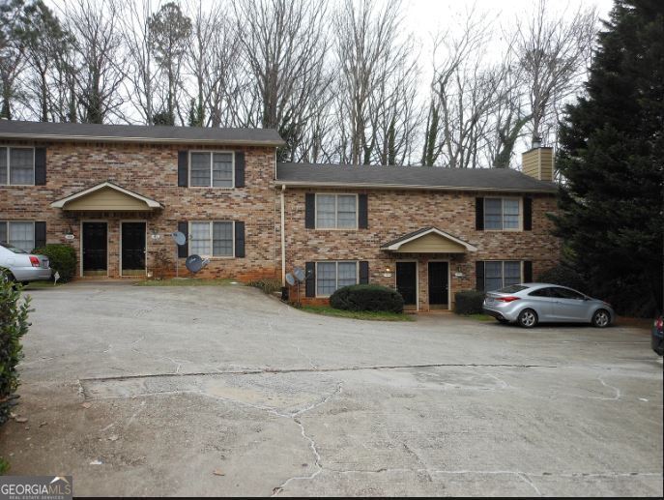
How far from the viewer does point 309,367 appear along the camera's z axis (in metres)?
7.10

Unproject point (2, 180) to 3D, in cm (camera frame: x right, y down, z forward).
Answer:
(-1245, -263, 1803)

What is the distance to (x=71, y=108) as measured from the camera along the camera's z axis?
2852 cm

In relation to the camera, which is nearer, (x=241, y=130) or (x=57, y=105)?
(x=241, y=130)

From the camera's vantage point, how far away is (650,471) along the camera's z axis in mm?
1549

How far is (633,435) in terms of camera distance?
1651mm

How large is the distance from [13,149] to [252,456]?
62.4ft

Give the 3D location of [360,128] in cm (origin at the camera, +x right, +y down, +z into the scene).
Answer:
(190, -824, 3231)

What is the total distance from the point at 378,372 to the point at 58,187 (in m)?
16.4

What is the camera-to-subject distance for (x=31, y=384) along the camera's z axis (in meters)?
5.73

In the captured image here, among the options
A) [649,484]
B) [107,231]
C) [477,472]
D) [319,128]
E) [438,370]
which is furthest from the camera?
[319,128]

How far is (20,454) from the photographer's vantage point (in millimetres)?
4070

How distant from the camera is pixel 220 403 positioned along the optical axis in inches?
206

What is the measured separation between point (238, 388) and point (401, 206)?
15076 millimetres

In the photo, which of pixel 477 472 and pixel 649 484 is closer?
pixel 649 484

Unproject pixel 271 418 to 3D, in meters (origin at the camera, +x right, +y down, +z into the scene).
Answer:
(-0.62, 1.71, 4.85)

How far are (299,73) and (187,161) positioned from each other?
49.8 feet

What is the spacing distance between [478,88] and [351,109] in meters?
8.89

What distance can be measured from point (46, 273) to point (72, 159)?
5681 mm

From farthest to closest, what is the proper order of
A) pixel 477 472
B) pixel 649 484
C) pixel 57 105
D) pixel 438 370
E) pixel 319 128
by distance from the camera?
pixel 319 128
pixel 57 105
pixel 438 370
pixel 477 472
pixel 649 484

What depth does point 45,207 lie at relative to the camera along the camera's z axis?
59.6 feet

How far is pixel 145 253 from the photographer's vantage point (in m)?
18.6

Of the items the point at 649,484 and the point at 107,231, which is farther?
the point at 107,231
